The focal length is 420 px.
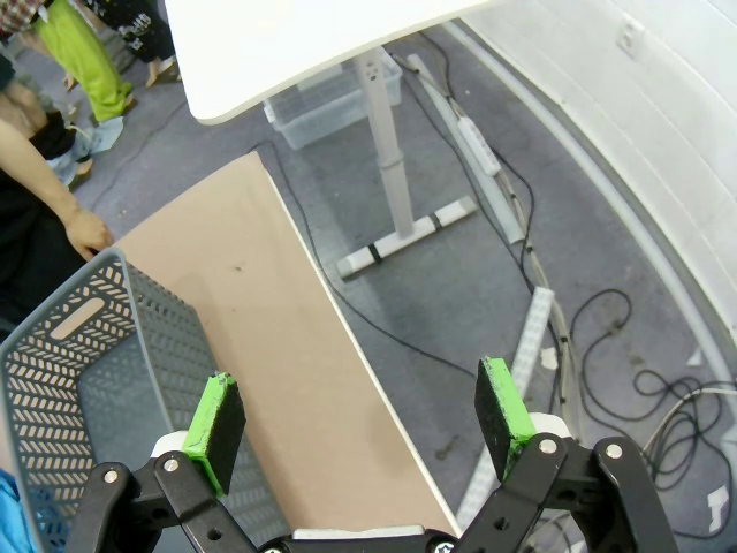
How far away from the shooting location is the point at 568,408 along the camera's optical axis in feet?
3.772

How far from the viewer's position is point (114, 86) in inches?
74.04

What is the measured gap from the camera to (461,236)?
1455 mm

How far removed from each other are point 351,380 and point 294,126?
4.796 feet

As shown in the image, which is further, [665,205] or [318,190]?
[318,190]

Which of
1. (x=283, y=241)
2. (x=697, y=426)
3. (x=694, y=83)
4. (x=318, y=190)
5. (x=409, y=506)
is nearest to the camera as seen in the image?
(x=409, y=506)

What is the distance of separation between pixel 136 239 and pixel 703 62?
4.315 feet

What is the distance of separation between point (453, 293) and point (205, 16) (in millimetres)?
1095

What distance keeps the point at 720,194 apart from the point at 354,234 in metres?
1.254

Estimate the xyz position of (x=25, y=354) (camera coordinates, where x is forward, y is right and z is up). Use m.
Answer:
(0.349, -0.391, -0.079)

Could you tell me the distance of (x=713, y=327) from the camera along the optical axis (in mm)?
1142

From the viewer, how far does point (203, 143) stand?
70.56 inches

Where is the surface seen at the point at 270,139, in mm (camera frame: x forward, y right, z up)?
(1740, -457, 636)

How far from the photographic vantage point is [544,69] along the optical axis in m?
1.449

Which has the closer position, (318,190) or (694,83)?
(694,83)

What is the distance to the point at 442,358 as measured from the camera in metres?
1.298

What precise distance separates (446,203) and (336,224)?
411mm

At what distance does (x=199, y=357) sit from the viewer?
393mm

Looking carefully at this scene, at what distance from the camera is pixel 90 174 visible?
186.6 centimetres

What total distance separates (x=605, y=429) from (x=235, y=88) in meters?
1.312

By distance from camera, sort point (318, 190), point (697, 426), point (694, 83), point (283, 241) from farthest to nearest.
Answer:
point (318, 190) > point (697, 426) > point (694, 83) > point (283, 241)

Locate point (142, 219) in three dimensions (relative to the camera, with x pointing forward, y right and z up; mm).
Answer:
(1659, -1032, 287)
